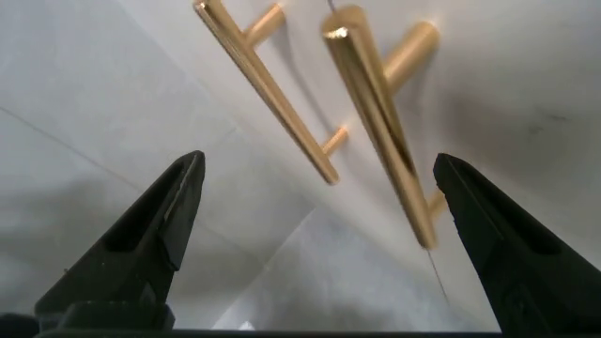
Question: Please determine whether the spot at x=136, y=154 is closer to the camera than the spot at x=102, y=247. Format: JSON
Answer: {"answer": false}

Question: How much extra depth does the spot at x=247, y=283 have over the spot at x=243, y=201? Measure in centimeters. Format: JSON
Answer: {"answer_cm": 14.0}

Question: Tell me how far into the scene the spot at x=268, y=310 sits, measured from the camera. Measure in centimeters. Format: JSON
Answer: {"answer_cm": 81.1}

